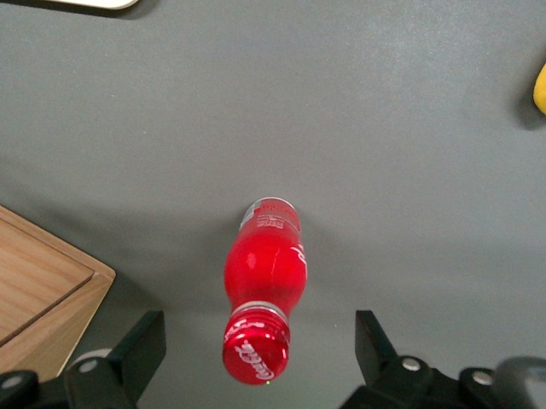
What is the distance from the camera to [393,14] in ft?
0.89

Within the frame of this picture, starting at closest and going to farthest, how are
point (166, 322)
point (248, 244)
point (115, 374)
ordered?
point (115, 374) → point (248, 244) → point (166, 322)

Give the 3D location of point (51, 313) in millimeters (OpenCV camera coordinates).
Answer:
(-162, 79, 234)

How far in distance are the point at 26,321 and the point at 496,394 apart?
26.2 centimetres

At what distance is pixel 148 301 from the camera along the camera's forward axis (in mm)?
328

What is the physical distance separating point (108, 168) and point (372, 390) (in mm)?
291

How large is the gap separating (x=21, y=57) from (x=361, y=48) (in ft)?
0.94

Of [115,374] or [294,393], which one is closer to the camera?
[115,374]

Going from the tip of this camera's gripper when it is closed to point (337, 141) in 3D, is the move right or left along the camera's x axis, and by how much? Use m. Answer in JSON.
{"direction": "right", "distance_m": 0.064}

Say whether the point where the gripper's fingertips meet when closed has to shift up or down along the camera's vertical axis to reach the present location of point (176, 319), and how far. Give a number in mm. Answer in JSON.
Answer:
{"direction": "down", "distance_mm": 63}

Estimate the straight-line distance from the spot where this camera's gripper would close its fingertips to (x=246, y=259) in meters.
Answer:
0.04

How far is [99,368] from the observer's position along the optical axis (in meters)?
0.10

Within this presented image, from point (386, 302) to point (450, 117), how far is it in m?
0.19

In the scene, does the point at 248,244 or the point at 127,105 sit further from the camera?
the point at 127,105

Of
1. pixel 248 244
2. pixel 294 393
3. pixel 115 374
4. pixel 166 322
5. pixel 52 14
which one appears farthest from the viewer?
pixel 294 393

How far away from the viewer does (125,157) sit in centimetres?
29.5

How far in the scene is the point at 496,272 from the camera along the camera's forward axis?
0.32m

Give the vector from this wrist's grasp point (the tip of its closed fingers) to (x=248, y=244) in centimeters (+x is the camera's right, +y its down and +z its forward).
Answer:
(-0.7, -3.0, 3.9)

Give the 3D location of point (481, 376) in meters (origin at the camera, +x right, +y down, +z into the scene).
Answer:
(0.055, 0.046, 0.088)

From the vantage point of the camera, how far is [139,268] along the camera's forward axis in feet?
1.05

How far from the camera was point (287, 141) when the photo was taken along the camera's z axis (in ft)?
0.96

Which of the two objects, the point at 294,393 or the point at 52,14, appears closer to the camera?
the point at 52,14

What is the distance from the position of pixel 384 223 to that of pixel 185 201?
18.8 centimetres

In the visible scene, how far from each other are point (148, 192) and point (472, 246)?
1.030 ft

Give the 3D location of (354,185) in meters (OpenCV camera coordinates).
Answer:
(0.071, -0.018, 0.303)

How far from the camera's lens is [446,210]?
309mm

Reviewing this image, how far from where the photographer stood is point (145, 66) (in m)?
0.28
